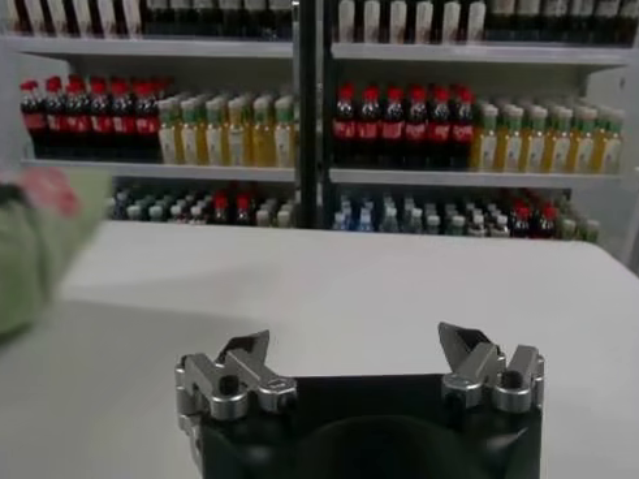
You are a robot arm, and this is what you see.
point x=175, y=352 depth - 38.6 centimetres
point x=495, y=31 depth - 119.1 centimetres
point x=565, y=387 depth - 33.3 centimetres
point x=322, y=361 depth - 37.0 centimetres
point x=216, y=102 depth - 133.5 centimetres
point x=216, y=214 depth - 141.9 centimetres
